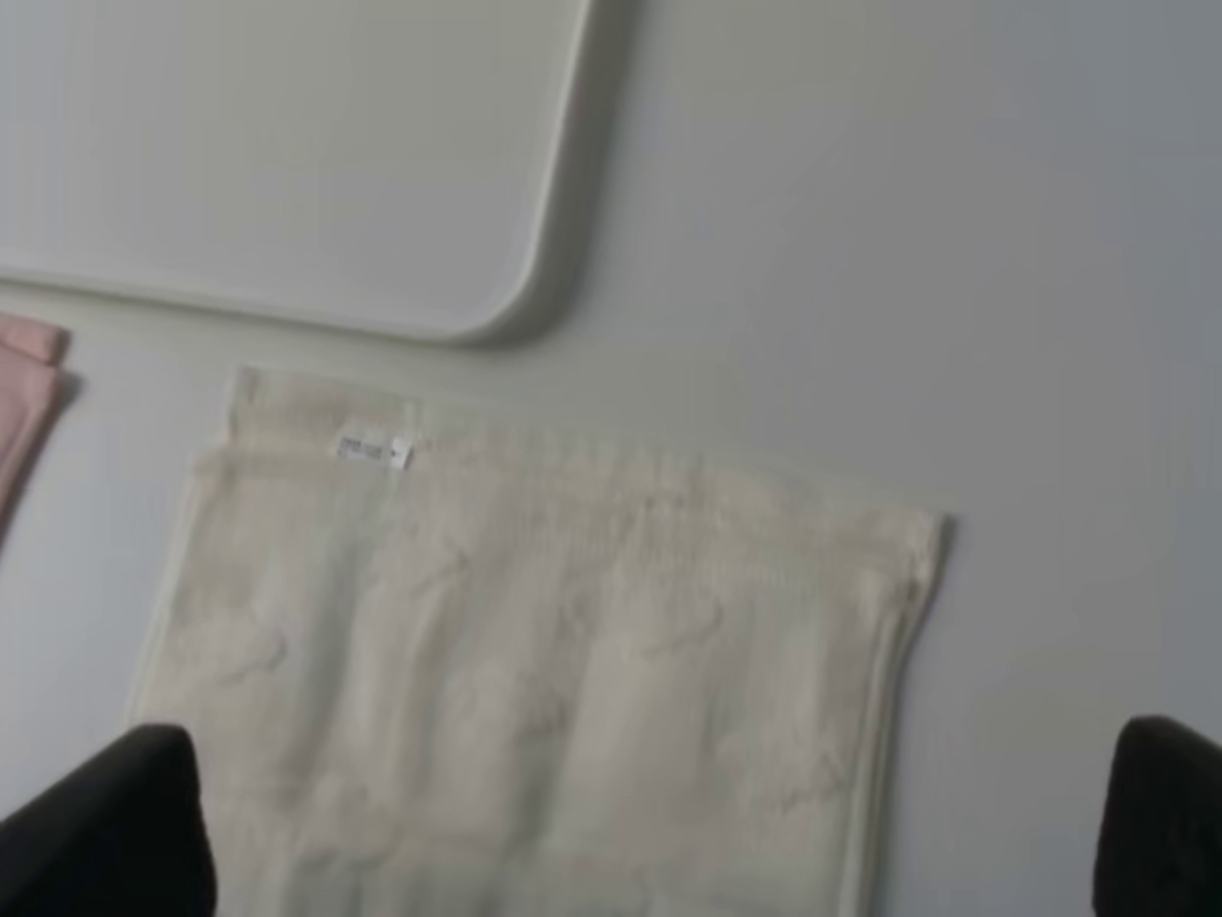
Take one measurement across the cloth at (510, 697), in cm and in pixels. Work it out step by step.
Physical size ≈ 25.0 cm
Edges: (157, 623), (882, 775)
Size in pixels = √((882 − 157)² + (775 − 623)²) = 741 px
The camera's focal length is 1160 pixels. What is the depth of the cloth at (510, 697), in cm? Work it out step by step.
Depth = focal length × physical size ÷ size in pixels = 1160 × 25.0 ÷ 741 = 39.1 cm
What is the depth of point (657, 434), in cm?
40.1
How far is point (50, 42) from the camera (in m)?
0.45
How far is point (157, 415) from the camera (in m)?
0.42
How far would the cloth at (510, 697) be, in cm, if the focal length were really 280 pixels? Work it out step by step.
Depth = focal length × physical size ÷ size in pixels = 280 × 25.0 ÷ 741 = 9.4 cm
